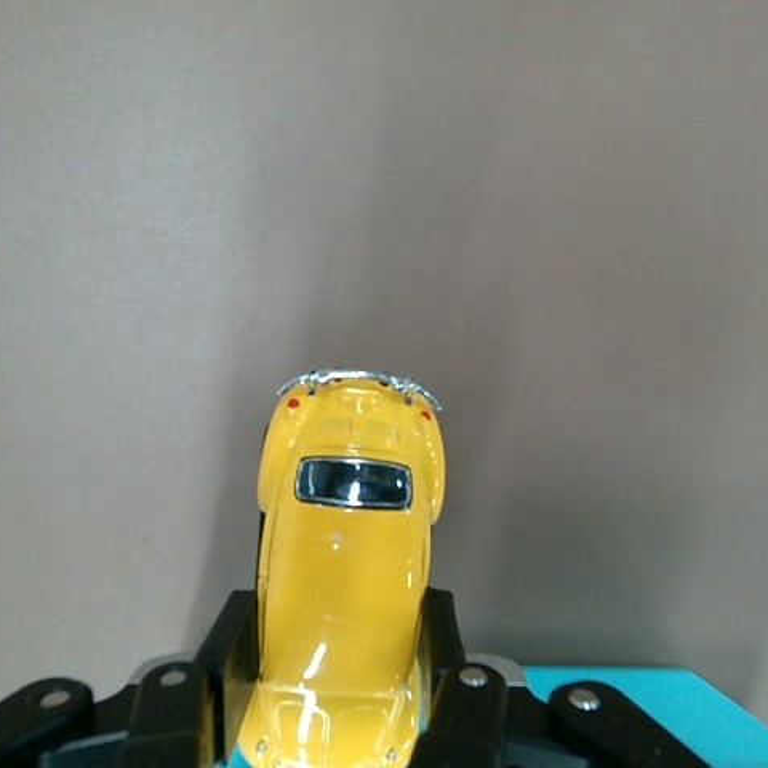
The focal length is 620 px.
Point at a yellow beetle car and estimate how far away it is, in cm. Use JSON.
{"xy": [352, 452], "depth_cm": 14.8}
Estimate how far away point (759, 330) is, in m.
0.336
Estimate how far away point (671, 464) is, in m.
0.339
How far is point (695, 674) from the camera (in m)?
0.364
